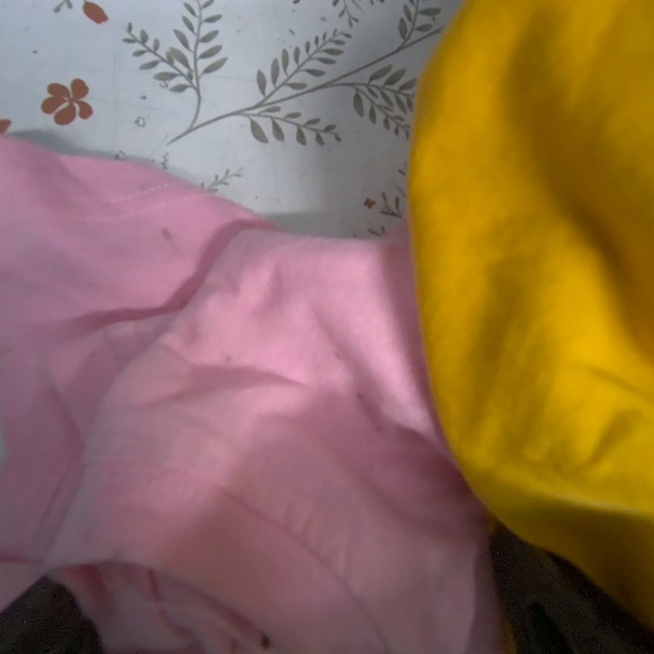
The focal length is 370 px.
Measured at the fingertips, my distance to the bright pink garment at pixel (210, 532) is 27 mm.
Distance from the fingertips to the yellow garment at pixel (624, 139): 99 mm.
